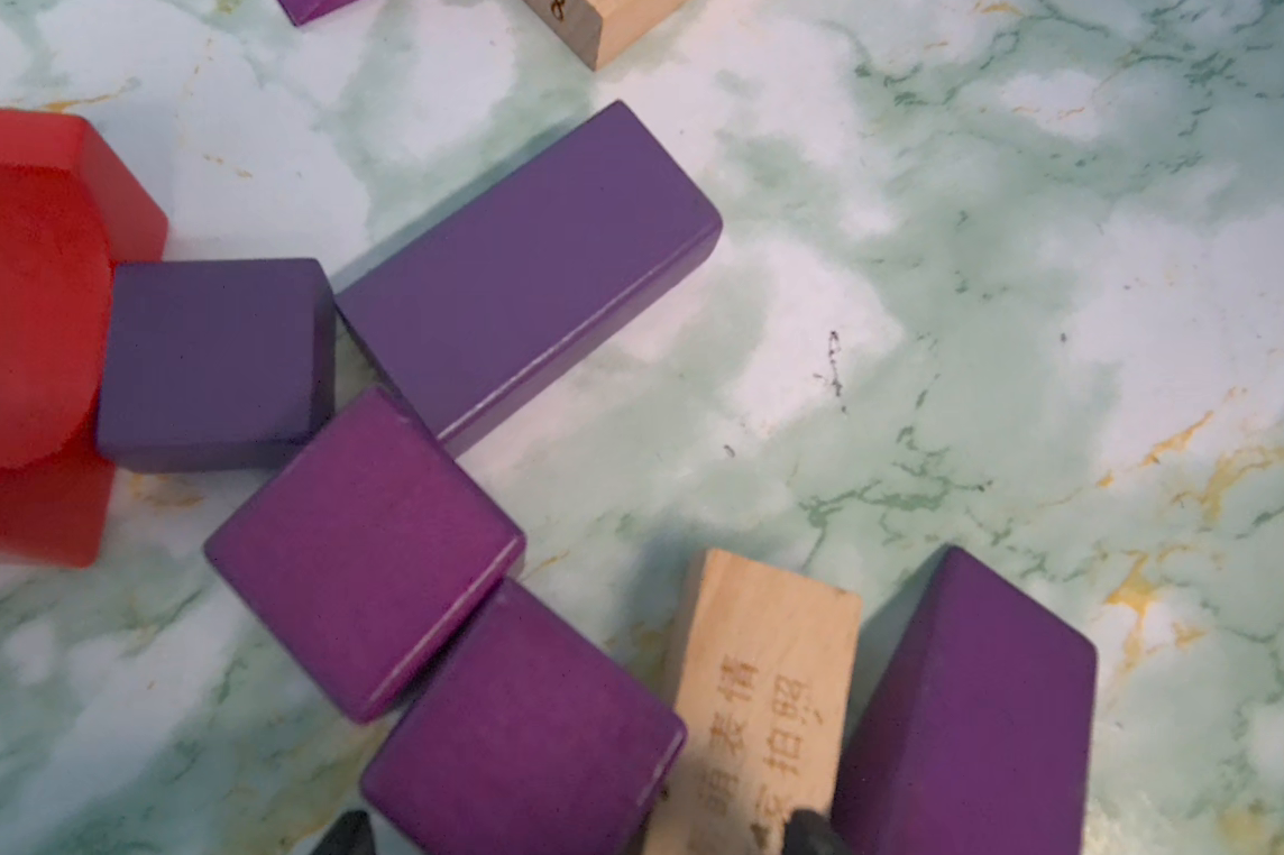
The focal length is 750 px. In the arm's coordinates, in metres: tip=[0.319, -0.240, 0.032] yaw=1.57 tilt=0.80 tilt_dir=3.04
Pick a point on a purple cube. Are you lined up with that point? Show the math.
Purple cube: pixel (517, 771)
Spot straight below the gripper: (565, 849)
Gap right in the picture ≈ -0.007 m
Gap up in the picture ≈ 0.009 m
Picture right, in the arm's axes = (cos(yaw), sin(yaw)) = (cos(1.57), sin(1.57)) = (0.001, 1.000)
Picture up, in the arm's axes = (-sin(yaw), cos(yaw)) = (-1.000, 0.001)
Move = gap right × picture right + gap up × picture up = -0.007 × (0.001, 1.000) + 0.009 × (-1.000, 0.001) = (-0.009, -0.007) m
Goal = tip + move = (0.319, -0.240) + (-0.009, -0.007) = (0.310, -0.247) m
Distance to move = √((-0.009)² + (-0.007)²) = 0.011 m
Lined up (within 0.02 m)? 0.011 < 0.02, so yes
